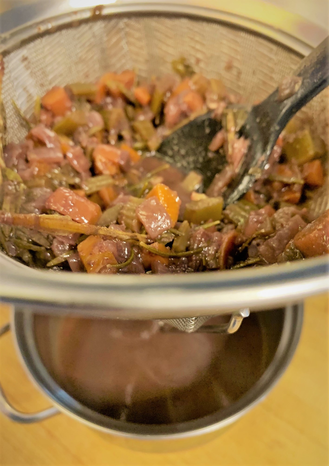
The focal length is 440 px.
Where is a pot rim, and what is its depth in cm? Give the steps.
Pixel: (157, 431)
Opposite edges: (38, 387), (278, 380)
Span in pixels = √((278 - 38)² + (387 - 380)²) = 240 px
Real span ≈ 16.5 cm
Distance = focal length × real span / span in pixels = 440 × 16.5 / 240 = 30.2 cm
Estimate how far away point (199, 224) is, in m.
0.356
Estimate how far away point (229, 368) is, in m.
0.338
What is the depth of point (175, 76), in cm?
44.0
